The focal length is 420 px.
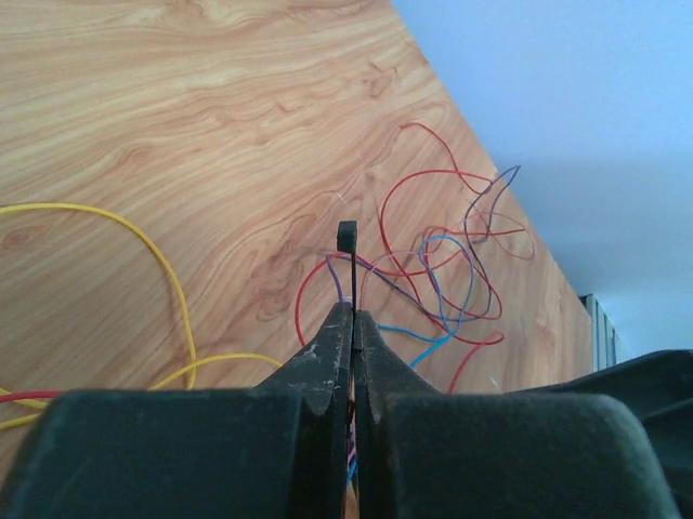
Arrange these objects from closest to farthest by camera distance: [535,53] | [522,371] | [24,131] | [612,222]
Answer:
[24,131]
[522,371]
[535,53]
[612,222]

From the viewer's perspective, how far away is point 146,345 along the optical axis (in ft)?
0.538

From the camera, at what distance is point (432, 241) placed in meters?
0.354

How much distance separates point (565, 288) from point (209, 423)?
61.4 cm

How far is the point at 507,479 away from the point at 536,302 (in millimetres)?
486

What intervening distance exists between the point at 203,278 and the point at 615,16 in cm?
53.2

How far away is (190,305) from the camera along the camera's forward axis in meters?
0.182

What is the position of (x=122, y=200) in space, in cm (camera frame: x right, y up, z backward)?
(-9.8, 2.7, -17.8)

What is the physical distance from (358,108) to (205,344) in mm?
242

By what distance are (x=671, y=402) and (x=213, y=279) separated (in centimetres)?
19.5

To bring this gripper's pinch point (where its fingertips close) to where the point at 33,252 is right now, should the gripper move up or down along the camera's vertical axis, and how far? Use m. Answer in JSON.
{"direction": "up", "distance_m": 0.022}

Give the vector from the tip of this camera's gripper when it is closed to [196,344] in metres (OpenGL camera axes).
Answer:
(-0.065, -0.016, -0.029)

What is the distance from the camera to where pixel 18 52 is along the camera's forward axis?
16.9 cm

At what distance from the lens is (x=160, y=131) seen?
8.01 inches

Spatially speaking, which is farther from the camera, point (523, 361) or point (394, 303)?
point (523, 361)

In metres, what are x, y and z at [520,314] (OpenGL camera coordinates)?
(0.170, -0.052, -0.430)

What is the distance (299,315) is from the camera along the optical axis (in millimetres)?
224

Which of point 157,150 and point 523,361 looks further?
point 523,361

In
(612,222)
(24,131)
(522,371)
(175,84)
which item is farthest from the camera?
(612,222)

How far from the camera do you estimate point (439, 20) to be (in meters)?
0.533

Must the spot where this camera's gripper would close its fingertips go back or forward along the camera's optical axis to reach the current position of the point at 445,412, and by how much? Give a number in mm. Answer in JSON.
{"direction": "back", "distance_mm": 117}

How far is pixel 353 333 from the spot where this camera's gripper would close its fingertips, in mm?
34

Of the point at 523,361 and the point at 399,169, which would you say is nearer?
the point at 399,169

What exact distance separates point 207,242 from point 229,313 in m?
0.035

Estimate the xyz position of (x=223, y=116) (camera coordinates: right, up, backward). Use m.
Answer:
(-0.073, 0.083, -0.236)

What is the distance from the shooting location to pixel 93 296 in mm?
156

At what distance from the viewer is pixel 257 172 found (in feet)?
0.785
